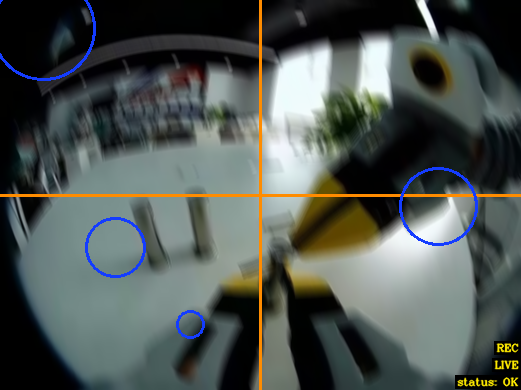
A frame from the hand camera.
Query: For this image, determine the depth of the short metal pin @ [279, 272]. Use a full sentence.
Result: The distance from the camera to the short metal pin @ [279, 272] is 99 mm.
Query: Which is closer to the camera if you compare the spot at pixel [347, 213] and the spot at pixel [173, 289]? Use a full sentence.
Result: Checking the spot at pixel [347, 213] against the spot at pixel [173, 289], the one with less depth is the spot at pixel [347, 213].
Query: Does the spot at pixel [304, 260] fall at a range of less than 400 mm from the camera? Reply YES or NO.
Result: YES
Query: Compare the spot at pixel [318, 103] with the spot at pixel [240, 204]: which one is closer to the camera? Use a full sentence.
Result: Measured from the camera, the closer of the spot at pixel [318, 103] and the spot at pixel [240, 204] is the spot at pixel [240, 204].
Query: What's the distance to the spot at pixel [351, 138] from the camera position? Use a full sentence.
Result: The picture puts the spot at pixel [351, 138] at a depth of 645 mm.
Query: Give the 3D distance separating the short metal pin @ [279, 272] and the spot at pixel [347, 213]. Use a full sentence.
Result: Going straight from the short metal pin @ [279, 272] to the spot at pixel [347, 213] covers 53 mm.
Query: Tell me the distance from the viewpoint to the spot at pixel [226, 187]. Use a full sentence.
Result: From where the picture was taken, the spot at pixel [226, 187] is about 326 mm away.
